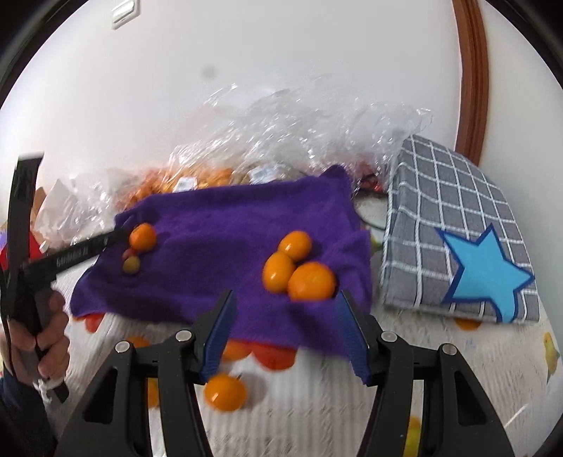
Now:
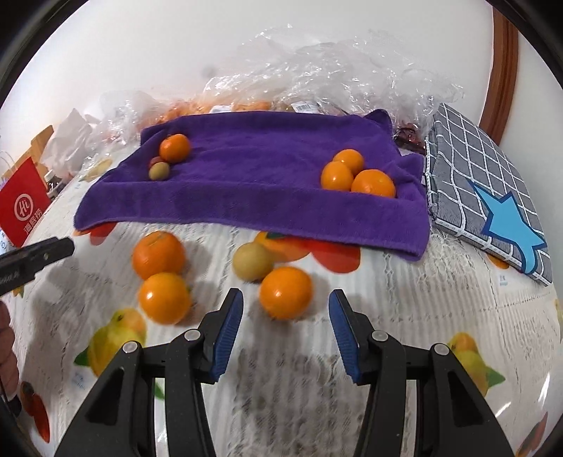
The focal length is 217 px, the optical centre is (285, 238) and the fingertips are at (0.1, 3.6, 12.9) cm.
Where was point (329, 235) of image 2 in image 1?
[266, 339]
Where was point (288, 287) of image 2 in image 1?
[221, 394]
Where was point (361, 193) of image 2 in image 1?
[293, 297]
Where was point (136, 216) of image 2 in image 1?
[118, 312]
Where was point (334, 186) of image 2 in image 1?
[272, 285]
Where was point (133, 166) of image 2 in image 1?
[109, 260]
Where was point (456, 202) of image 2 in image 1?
[414, 271]
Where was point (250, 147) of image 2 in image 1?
[208, 231]
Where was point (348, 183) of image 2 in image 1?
[285, 282]
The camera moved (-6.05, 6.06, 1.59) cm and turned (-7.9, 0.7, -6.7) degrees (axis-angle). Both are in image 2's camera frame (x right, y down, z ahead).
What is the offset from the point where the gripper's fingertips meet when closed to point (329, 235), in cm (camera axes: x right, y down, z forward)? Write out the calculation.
Same point in image 1: (266, 339)
Lens distortion: small
Without the rotation = (266, 339) rotated by (7.9, -0.7, 6.7) degrees = (255, 302)
Disparity in x = 255 - 329 = -74 px
Pixels from centre = 255 - 285 = -30 px
Depth = (focal length × move right - pixels from centre × move ahead) / disparity = (217 × (-6.05) - (-30) × 1.59) / (-74) = (-1312.85 - (-47.7)) / (-74) = -1265.15 / (-74) = 17.1 cm
Right of the camera = (x - centre x) × depth / focal length = (329 - 285) × 17.1 / 217 = 3.5 cm
Down from the camera = (y - centre y) × depth / focal length = (235 - 238) × 17.1 / 217 = -0.2 cm
From the fingertips = (right, down, depth) - fingertips = (3.5, -0.2, 17.1) - (0.1, 3.6, 12.9) = (3.4, -3.8, 4.2) cm
Between the fingers? no
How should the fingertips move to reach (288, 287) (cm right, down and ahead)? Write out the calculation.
Same point in image 1: (221, 394)
Lens distortion: too large to triangulate
Depth by eye ≈ 11.6 cm
Right of the camera = (x - centre x) × depth / focal length = (288 - 285) × 11.6 / 217 = 0.2 cm
Down from the camera = (y - centre y) × depth / focal length = (287 - 238) × 11.6 / 217 = 2.6 cm
From the fingertips = (right, down, depth) - fingertips = (0.2, 2.6, 11.6) - (0.1, 3.6, 12.9) = (0.1, -1.0, -1.3) cm
Between the fingers? maybe
